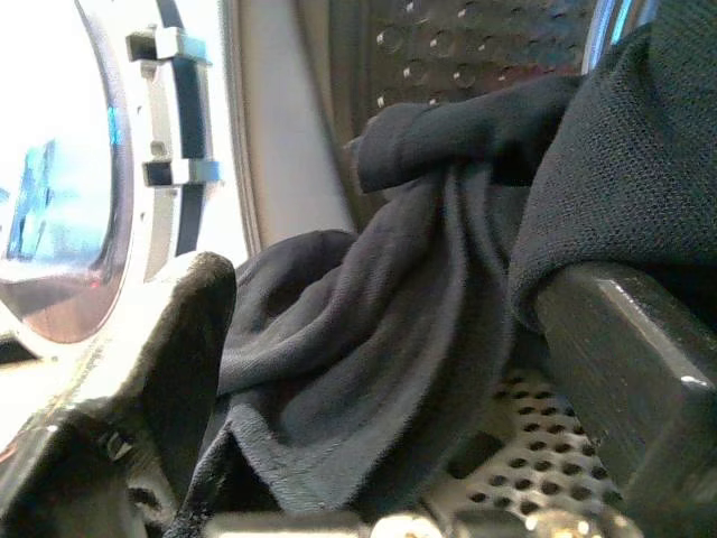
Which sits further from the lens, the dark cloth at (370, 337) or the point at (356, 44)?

As for the point at (356, 44) and the dark cloth at (370, 337), the farther away is the point at (356, 44).

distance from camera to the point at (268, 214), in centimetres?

In this image, the depth of the point at (268, 214) is roughly 32.2 centimetres.

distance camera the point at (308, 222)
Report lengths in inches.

The estimated depth of the point at (308, 222) from the camera is 13.3 inches.

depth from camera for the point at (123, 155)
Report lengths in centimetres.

Seen from the camera, the point at (123, 155) lies at a depth of 32.2 centimetres.

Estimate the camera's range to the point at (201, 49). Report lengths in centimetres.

The distance from the camera to the point at (201, 49) is 29.4 centimetres.

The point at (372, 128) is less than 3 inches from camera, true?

Nope.

